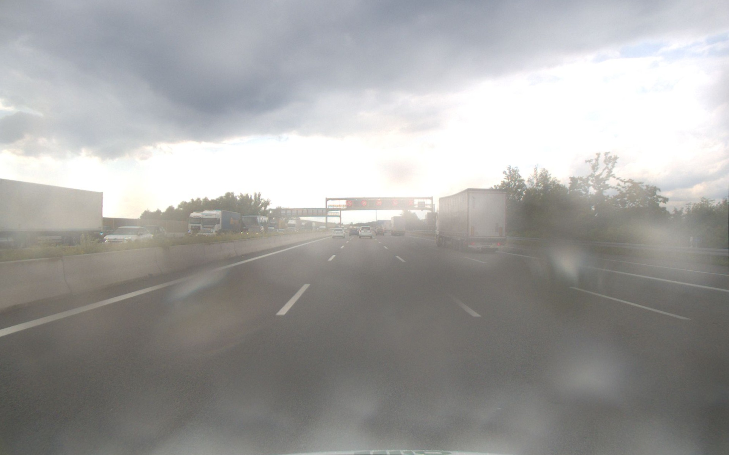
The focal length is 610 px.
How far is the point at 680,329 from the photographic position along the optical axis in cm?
966

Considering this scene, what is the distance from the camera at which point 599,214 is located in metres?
64.9

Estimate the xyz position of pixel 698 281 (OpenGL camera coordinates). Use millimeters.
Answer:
(10096, -1680, -18856)

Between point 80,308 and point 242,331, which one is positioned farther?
point 80,308

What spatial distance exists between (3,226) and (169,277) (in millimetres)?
21507

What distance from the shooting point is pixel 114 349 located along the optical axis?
774 centimetres

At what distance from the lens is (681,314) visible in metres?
11.5

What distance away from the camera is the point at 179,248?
21576mm

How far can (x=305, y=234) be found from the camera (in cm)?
7289

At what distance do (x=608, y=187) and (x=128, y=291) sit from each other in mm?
60566

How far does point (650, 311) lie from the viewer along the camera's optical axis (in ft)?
39.9

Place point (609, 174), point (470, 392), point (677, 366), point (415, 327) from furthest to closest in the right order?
1. point (609, 174)
2. point (415, 327)
3. point (677, 366)
4. point (470, 392)

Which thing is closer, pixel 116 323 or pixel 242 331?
pixel 242 331

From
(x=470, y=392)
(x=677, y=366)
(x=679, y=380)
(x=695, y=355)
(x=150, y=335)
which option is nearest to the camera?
(x=470, y=392)

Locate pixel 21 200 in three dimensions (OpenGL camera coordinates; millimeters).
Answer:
(-20534, 1307, -36017)

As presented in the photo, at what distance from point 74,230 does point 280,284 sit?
31979 millimetres

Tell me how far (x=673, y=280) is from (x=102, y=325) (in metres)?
16.6

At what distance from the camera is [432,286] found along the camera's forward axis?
16606 mm

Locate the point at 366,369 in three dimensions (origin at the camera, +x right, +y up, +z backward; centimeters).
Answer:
(-5, -154, -676)

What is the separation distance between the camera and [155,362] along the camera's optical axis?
6928mm

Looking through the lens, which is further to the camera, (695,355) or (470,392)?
(695,355)

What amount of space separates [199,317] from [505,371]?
19.8ft

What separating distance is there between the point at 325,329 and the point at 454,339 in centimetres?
200
